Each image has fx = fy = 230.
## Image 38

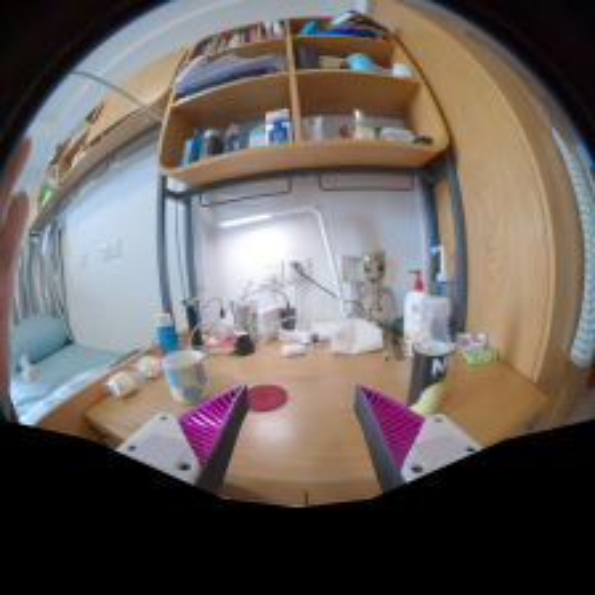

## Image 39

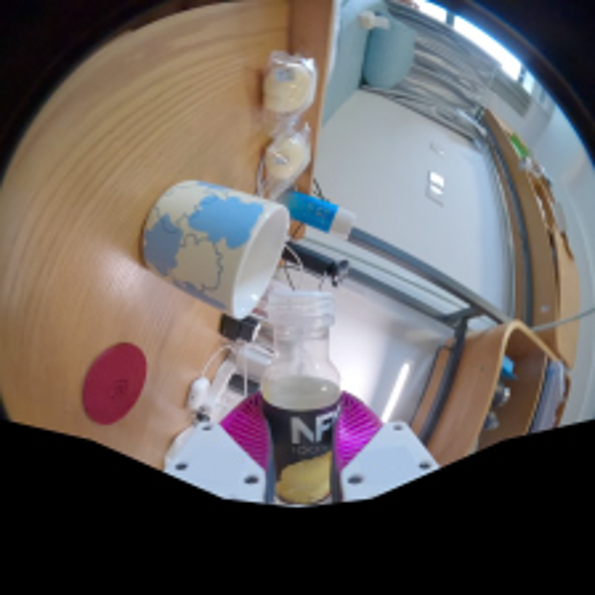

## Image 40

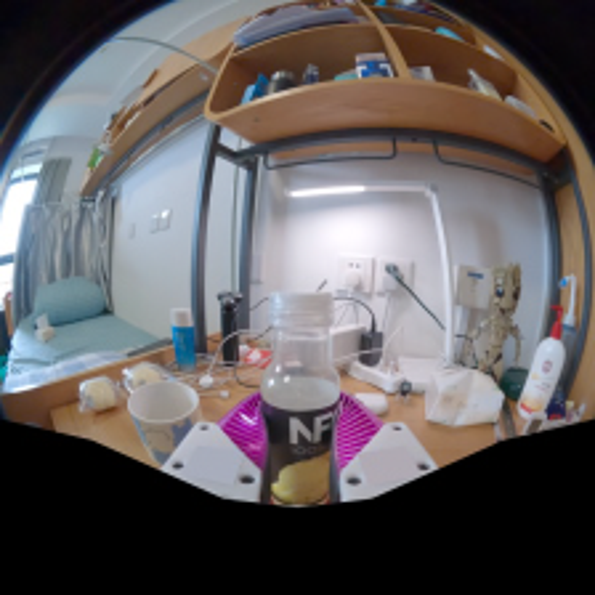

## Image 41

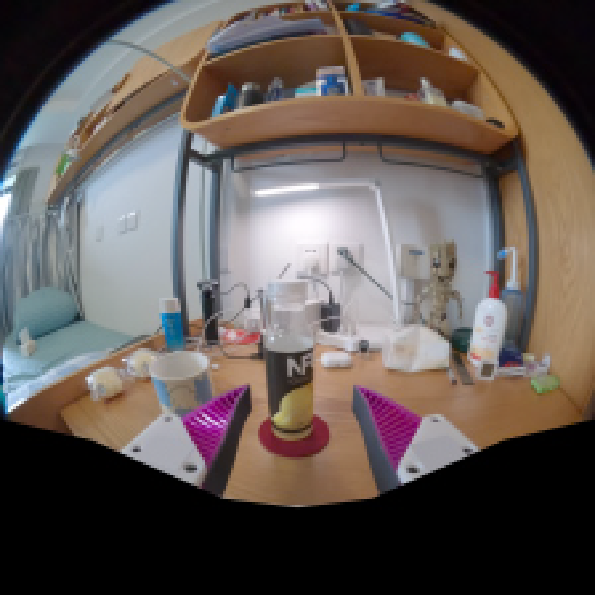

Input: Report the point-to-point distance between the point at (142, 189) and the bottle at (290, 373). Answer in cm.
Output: Around 103.0 cm
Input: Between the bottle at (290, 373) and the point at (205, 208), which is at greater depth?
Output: The point at (205, 208)
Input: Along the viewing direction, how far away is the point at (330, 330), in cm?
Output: Around 55.7 cm
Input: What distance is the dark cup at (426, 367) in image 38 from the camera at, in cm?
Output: Around 30.2 cm
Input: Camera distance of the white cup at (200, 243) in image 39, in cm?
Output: Around 11.7 cm
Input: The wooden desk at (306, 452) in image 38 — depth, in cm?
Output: Around 27.7 cm
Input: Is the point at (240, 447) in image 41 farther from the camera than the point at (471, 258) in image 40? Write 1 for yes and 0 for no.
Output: 0
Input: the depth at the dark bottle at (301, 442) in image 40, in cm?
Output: Around 10.2 cm
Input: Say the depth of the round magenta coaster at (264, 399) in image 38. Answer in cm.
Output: Around 42.2 cm
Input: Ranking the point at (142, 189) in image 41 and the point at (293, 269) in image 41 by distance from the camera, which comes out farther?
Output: The point at (142, 189) in image 41
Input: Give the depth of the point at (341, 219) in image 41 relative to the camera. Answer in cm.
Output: Around 61.1 cm
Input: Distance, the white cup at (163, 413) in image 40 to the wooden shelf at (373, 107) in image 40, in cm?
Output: Around 57.5 cm
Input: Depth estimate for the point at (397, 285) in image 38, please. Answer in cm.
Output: Around 73.3 cm
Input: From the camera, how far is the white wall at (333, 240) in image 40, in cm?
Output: Around 55.6 cm
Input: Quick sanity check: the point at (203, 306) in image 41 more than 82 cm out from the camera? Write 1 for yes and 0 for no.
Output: 0
